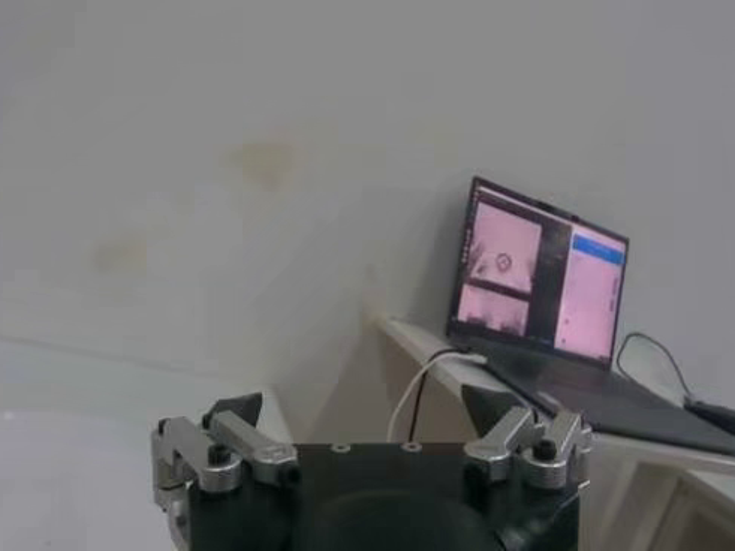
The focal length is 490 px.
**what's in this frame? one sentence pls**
A robot gripper in the foreground faces a plain wall with a couple of stains, with a laptop on a ledge to the right and a pale surface at the left.

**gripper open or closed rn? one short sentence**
The gripper is open.

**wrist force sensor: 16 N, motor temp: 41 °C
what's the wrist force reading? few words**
16 N at the wrist

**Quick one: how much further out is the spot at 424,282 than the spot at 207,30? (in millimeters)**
195 mm.

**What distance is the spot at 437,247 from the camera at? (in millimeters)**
833 mm.

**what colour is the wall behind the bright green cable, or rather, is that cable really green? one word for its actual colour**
White

